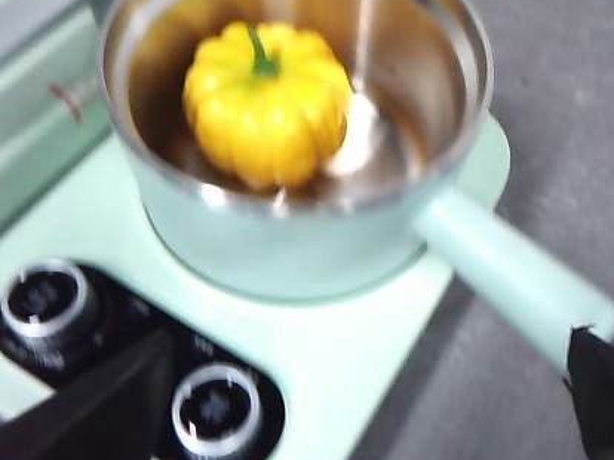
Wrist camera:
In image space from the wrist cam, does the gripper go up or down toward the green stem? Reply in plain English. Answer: Up in the wrist-cam view.
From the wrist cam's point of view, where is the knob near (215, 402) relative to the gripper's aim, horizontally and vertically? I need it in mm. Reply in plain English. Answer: Move 59 mm left and 95 mm down to align with the knob near (215, 402).
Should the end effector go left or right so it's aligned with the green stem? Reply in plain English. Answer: left
